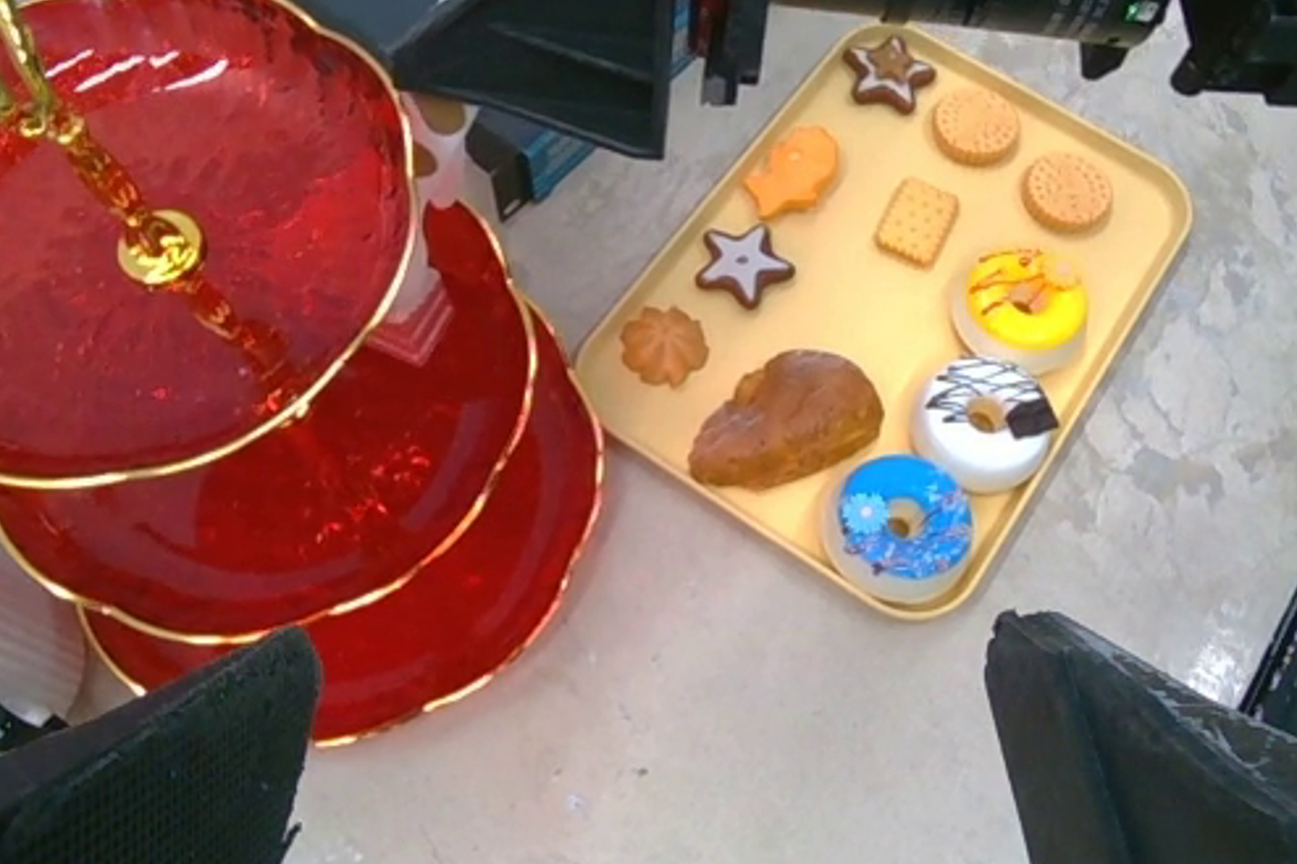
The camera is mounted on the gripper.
Does the brown pastry at (791,418) measure narrower than 30 millimetres?
No

camera frame: the location of the blue donut at (901,518) relative to the brown pastry at (791,418), as left/right, up/down, forward/back distances? [mm]
50 millimetres to the right, 46 millimetres down, 16 millimetres back

